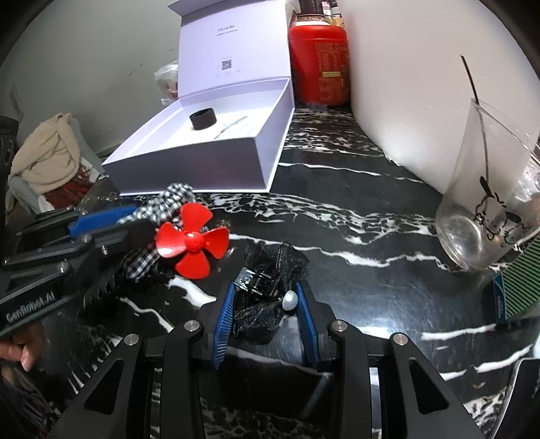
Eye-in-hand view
### What gripper opening do I need for the red fan blade seen at <216, 239>?
1.7 cm

### Let me know the depth of the red fan blade seen at <216, 239>.
14.4 cm

